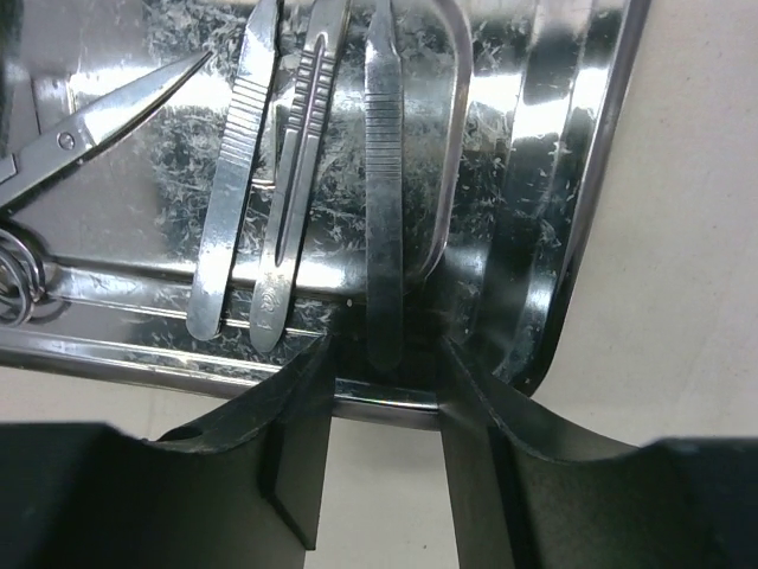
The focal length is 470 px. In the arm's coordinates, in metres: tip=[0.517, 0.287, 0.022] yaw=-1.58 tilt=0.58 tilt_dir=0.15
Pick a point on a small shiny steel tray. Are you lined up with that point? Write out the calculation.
Small shiny steel tray: at (514, 85)
Going straight down, the gripper lands at: (384, 347)
Error right in the picture: about 0.035 m
Error up in the picture: about 0.077 m
Picture right, in the arm's axes = (cos(yaw), sin(yaw)) = (cos(-1.58), sin(-1.58)) = (-0.009, -1.000)
Picture up, in the arm's axes = (-sin(yaw), cos(yaw)) = (1.000, -0.009)
Move = error right * picture right + error up * picture up = 0.035 * (-0.009, -1.000) + 0.077 * (1.000, -0.009) = (0.077, -0.036) m
Goal = tip + move = (0.517, 0.287) + (0.077, -0.036) = (0.594, 0.251) m
Distance to move = sqrt(0.077^2 + (-0.036)^2) = 0.085 m
Lined up (within 0.02 m)? 0.085 >= 0.02, so no
